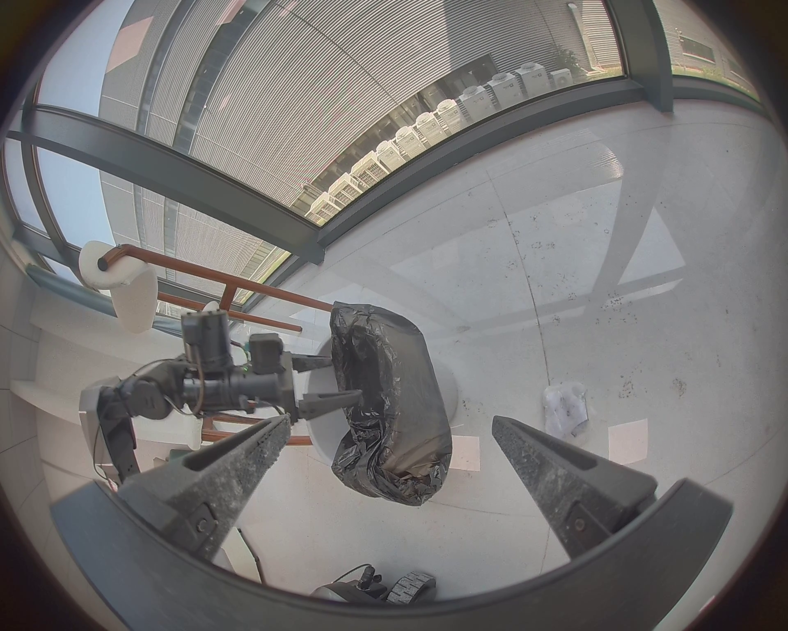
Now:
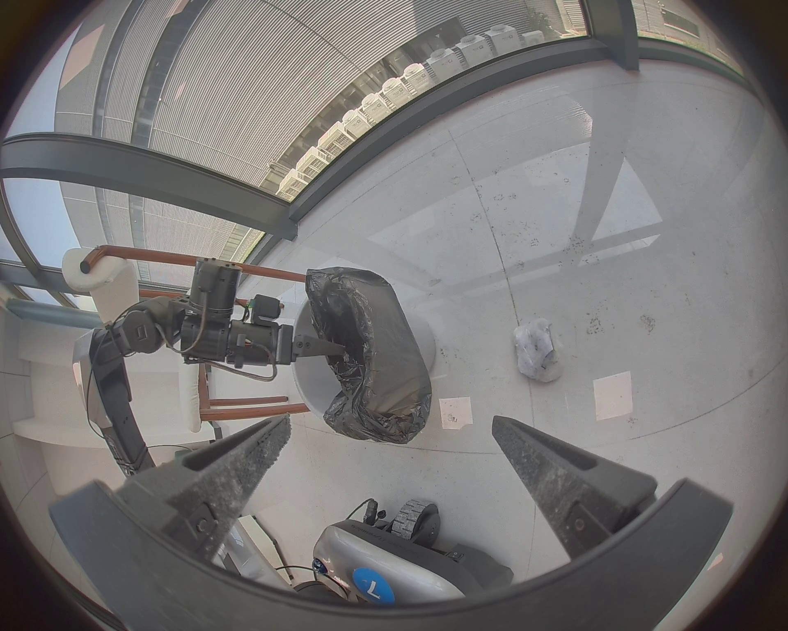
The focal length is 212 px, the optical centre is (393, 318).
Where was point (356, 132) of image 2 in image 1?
[388, 163]
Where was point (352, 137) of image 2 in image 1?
[385, 168]
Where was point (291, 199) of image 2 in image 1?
[321, 222]
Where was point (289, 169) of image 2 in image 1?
[321, 192]
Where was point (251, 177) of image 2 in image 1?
[284, 196]
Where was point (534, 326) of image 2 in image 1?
[566, 387]
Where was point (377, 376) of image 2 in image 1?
[399, 436]
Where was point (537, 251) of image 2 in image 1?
[574, 305]
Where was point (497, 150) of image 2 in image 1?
[535, 195]
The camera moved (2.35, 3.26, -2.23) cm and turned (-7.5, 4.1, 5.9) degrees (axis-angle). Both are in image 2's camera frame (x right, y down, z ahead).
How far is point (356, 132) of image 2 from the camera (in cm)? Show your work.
In image 1: (388, 163)
Lens distortion: too large to triangulate
Depth ≈ 63.5 cm
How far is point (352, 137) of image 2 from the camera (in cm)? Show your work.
In image 1: (385, 168)
Lens distortion: too large to triangulate
Depth ≈ 65.3 cm
